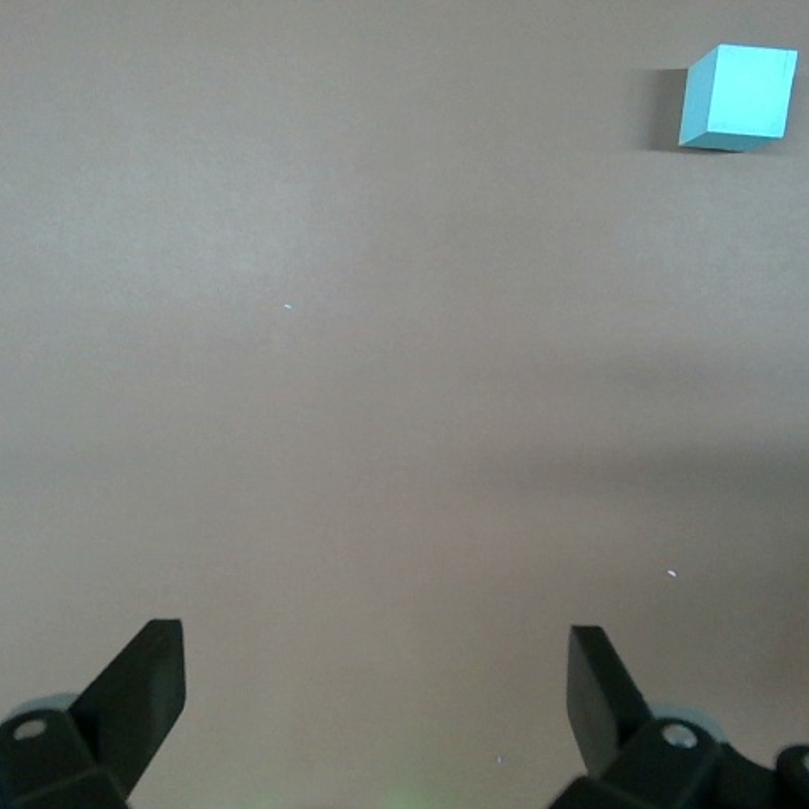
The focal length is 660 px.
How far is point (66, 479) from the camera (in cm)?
60.8
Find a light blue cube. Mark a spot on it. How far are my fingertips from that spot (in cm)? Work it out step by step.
Where the fingertips would meet: pixel (377, 658), depth ~ 16.4 cm
Light blue cube: pixel (737, 100), depth ~ 48.7 cm
Forward = object depth - fingertip depth = 48.7 - 16.4 = 32.3 cm
Right of the fingertips ~ 25.0 cm
Down from the fingertips ~ -29.7 cm
Straight-line distance = sqrt(forward**2 + right**2 + down**2) = sqrt(32.3**2 + 25.0**2 + (-29.7)**2) = 50.5 cm
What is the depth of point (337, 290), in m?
0.574
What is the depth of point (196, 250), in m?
0.568
